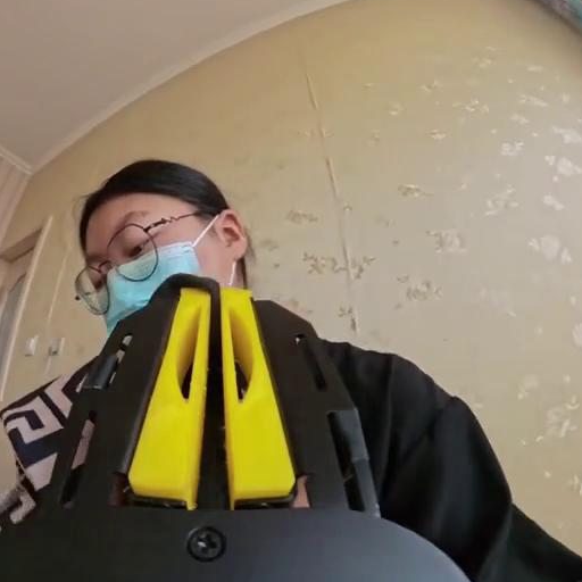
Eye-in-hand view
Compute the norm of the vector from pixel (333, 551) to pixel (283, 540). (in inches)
0.4
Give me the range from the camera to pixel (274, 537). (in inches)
1.9
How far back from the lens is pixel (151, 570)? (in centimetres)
3.8
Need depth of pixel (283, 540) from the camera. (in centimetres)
4.8
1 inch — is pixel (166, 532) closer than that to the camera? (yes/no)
no
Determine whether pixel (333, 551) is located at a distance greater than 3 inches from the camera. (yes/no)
no
